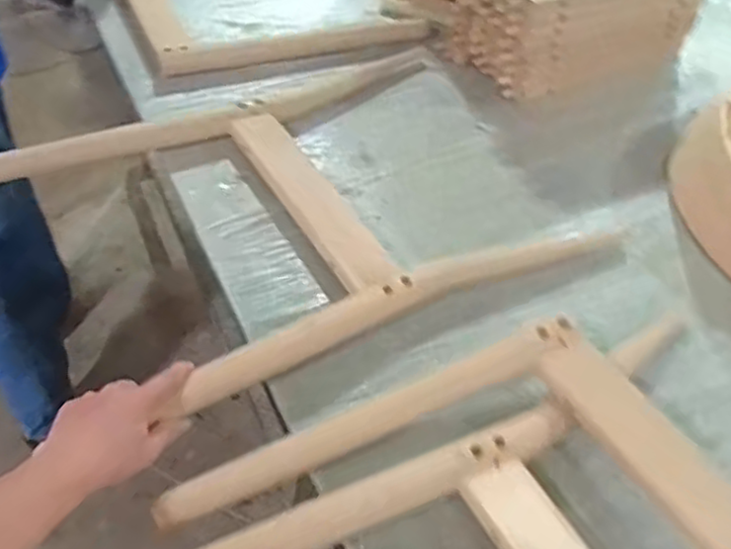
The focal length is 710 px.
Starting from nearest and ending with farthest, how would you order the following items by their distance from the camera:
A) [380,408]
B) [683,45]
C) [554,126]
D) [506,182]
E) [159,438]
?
[159,438] → [380,408] → [506,182] → [554,126] → [683,45]

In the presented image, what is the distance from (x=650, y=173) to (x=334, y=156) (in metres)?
0.418

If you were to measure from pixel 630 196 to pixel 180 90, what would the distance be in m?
0.630

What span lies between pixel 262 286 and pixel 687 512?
45.9cm

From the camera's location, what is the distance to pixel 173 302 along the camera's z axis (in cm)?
187.0

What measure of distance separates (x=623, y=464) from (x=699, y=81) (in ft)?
2.512

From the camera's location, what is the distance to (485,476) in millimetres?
630

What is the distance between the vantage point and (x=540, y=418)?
67.5cm

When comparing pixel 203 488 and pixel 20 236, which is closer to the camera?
pixel 203 488

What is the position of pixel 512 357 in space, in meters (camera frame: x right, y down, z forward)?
(0.139, 0.079, 0.695)

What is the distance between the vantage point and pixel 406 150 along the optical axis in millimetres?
969

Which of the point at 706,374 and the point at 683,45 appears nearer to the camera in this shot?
the point at 706,374

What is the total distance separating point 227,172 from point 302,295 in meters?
0.226

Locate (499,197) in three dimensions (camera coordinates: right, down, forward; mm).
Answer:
(170, -99, 925)

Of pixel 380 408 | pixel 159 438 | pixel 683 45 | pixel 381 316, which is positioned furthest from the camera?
pixel 683 45

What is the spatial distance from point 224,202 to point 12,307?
53.6cm

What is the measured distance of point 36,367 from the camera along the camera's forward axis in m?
1.286

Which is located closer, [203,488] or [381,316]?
[203,488]

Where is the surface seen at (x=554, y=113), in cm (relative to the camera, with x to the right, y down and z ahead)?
(27.4, -23.5, 105.8)

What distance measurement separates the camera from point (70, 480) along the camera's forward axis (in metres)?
0.518

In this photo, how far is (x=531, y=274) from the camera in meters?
0.833

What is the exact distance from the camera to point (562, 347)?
2.302 feet

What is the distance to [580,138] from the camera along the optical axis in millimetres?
1016
